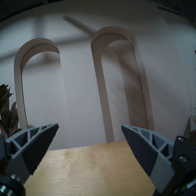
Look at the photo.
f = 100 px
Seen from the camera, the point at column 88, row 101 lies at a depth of 1.41 metres.
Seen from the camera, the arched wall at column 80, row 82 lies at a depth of 1.41 metres.
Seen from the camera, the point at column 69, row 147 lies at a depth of 1.51 metres.
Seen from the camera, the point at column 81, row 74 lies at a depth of 1.41 metres.
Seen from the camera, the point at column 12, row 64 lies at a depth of 1.29 metres.
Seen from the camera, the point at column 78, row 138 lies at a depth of 1.37 metres.
